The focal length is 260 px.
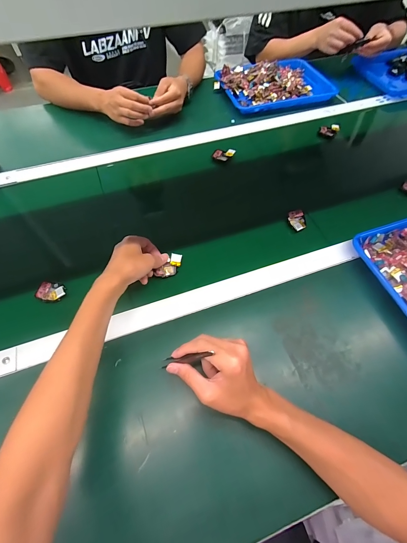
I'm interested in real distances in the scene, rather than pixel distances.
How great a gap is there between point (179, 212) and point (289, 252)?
0.967 feet

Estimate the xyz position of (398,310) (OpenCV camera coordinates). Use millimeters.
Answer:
(332, 66, 434)

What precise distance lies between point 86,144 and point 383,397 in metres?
1.006

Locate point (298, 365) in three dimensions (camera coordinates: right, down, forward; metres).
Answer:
(0.149, 0.149, 0.402)

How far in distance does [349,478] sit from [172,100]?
811mm

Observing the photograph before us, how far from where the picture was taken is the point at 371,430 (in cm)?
36.1

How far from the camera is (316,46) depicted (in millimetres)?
815

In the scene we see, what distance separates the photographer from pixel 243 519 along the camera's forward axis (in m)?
0.323

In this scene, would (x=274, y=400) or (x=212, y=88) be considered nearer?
(x=274, y=400)

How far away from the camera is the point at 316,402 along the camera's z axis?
37.8 cm

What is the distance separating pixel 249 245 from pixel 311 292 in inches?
7.76

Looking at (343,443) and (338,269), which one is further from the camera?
(338,269)

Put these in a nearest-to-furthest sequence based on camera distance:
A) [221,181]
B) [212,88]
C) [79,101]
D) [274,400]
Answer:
[274,400], [221,181], [79,101], [212,88]

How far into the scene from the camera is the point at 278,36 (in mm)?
891

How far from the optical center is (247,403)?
12.71 inches

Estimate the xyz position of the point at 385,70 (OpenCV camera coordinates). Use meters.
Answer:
(0.636, -0.700, 0.891)

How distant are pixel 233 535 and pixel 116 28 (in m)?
1.149

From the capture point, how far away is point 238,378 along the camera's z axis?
12.31 inches

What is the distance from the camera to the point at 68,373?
0.273m

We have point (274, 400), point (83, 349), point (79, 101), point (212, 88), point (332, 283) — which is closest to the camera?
point (83, 349)

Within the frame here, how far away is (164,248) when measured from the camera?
0.688 metres

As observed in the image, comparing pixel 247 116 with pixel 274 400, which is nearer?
pixel 274 400
